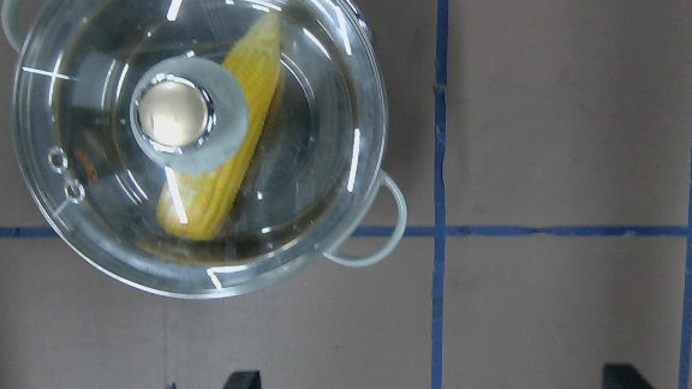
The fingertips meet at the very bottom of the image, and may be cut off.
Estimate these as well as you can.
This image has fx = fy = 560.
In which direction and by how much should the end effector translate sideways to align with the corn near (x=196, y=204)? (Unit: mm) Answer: 154 mm to the left
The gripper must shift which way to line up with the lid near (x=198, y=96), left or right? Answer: Left
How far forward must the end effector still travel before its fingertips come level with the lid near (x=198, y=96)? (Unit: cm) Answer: 15.7 cm
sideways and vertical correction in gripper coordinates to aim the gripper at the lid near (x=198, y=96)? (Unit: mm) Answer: 117 mm to the left, then 89 mm up
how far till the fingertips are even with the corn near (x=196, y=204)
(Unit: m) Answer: 0.254 m
